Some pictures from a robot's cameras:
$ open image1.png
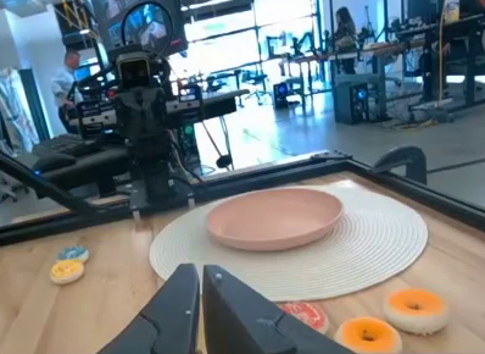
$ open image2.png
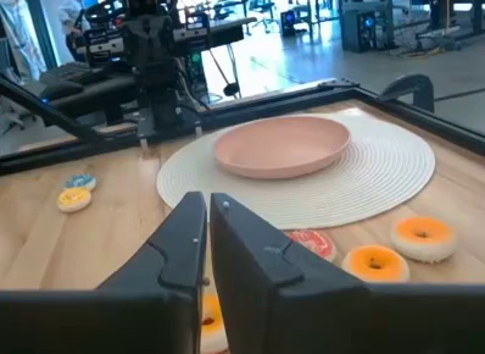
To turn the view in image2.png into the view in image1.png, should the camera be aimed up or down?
Up

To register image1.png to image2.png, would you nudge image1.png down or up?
Up

